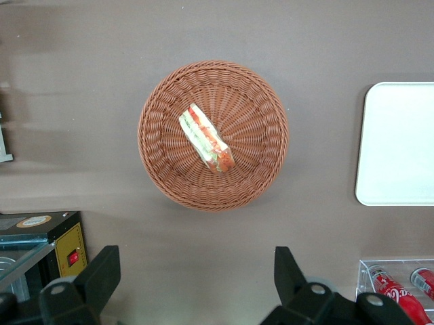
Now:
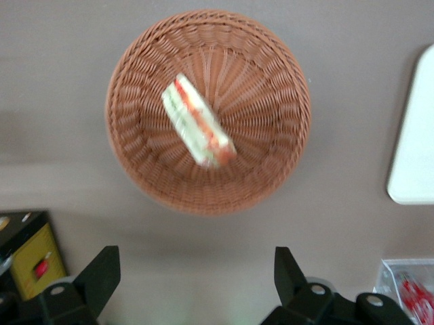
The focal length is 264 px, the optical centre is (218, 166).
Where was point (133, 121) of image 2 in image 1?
[156, 137]
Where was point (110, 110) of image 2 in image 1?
[142, 127]
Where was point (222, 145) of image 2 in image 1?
[223, 150]
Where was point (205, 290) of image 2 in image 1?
[208, 288]
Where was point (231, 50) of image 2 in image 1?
[230, 87]
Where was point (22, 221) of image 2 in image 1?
[63, 216]
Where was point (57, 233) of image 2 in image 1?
[84, 233]
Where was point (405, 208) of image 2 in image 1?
[371, 210]
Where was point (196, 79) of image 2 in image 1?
[204, 108]
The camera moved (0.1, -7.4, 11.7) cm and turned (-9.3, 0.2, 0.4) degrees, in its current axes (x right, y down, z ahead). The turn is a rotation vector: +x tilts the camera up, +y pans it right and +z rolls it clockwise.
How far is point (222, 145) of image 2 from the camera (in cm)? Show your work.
Same point in image 1: (223, 150)
Lens distortion: small
With the camera's turn undone = (223, 150) rotated by (9.3, -0.2, -0.4) degrees = (222, 106)
Shift in y = 106 - 145 = -39 px
Pixels from centre = 106 - 166 = -60 px
Depth = (focal length * move down - pixels from centre * move ahead) / shift = (264 * (-7.4) - (-60) * 11.7) / (-39) = (-1953.6 - (-702)) / (-39) = -1251.6 / (-39) = 32.1 cm
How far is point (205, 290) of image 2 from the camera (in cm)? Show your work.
Same point in image 1: (208, 288)
Lens distortion: small
With the camera's turn undone = (208, 288) rotated by (9.3, -0.2, -0.4) degrees = (208, 239)
Shift in y = 239 - 290 = -51 px
Pixels from centre = 239 - 166 = 73 px
Depth = (focal length * move down - pixels from centre * move ahead) / shift = (264 * (-7.4) - 73 * 11.7) / (-51) = (-1953.6 - 854.1) / (-51) = -2807.7 / (-51) = 55.1 cm
